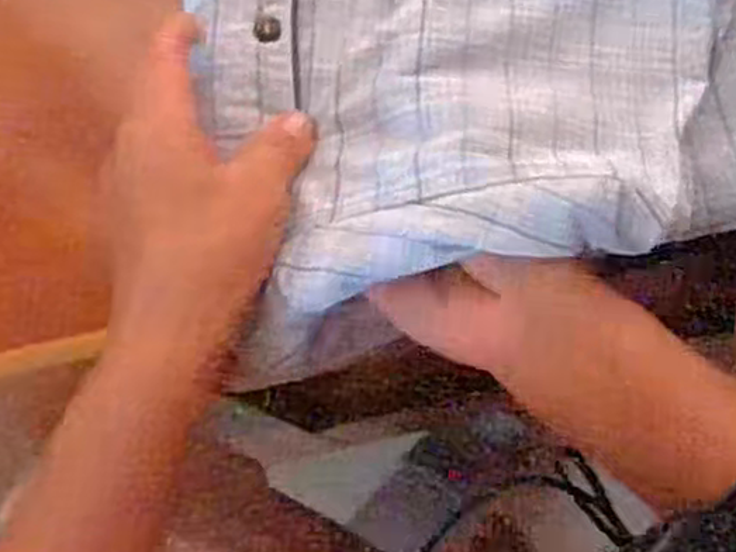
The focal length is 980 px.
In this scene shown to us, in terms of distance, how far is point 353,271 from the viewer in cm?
36.2

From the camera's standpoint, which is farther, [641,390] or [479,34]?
[479,34]

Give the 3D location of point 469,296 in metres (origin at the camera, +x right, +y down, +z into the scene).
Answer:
(0.039, 0.007, 0.375)

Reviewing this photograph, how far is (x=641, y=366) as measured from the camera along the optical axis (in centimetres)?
36.2

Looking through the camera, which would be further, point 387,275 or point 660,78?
point 660,78

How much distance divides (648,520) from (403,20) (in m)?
0.224

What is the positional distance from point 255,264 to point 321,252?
25 millimetres

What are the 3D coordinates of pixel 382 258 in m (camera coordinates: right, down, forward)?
(0.006, -0.007, 0.359)

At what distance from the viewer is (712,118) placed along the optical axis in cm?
40.9

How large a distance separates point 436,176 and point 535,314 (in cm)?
6.4

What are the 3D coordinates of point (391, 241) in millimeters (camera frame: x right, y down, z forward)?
(9, -13, 359)

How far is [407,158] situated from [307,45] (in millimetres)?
83

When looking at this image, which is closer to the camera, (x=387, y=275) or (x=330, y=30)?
(x=387, y=275)

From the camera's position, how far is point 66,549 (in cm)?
34.2

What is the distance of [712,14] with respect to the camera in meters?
0.401

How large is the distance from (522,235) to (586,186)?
0.029m

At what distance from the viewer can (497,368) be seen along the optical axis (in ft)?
1.235

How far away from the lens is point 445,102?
384 mm

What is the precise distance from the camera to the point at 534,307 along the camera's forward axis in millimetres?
371

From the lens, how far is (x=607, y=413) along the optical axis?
0.365 meters

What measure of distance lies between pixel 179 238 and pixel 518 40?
0.534 feet
